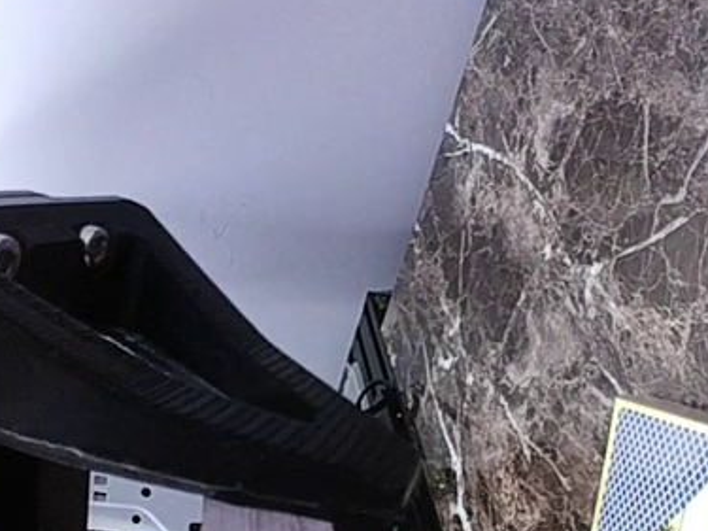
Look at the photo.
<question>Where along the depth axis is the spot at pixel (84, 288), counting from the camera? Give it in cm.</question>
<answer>10 cm.</answer>
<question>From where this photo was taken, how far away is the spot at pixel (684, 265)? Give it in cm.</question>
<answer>The spot at pixel (684, 265) sits about 22 cm away.</answer>
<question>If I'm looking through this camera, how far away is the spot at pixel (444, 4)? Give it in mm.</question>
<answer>Approximately 458 mm.</answer>
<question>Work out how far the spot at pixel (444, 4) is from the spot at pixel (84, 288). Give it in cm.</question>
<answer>approx 42 cm</answer>
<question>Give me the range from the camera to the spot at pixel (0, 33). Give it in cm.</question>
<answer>Maybe 42 cm.</answer>
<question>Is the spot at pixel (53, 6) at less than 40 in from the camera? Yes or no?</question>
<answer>yes</answer>
